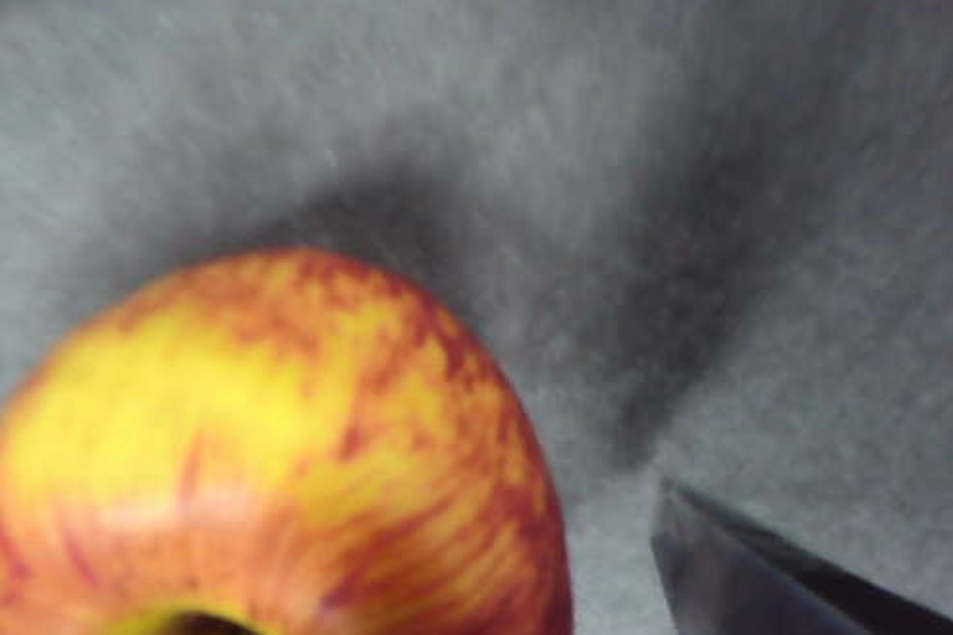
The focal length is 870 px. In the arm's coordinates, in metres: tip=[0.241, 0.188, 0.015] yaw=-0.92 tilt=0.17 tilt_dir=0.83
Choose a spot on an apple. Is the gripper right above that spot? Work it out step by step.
Apple: pixel (244, 512)
Where the gripper would land: (354, 501)
Gap right in the image ≈ -0.009 m
Gap up in the image ≈ 0.023 m
Image right, in the arm's axes = (cos(yaw), sin(yaw)) = (cos(-0.92), sin(-0.92)) = (0.606, -0.796)
Image up, in the arm's axes = (-sin(yaw), cos(yaw)) = (0.796, 0.606)
Move = gap right × image right + gap up × image up = -0.009 × (0.606, -0.796) + 0.023 × (0.796, 0.606) = (0.013, 0.021) m
Target = tip + move = (0.241, 0.188) + (0.013, 0.021) = (0.254, 0.209) m
Length of the move = √(0.013² + 0.021²) = 0.025 m
Lined up (within 0.02 m)? 0.025 ≥ 0.02, so no
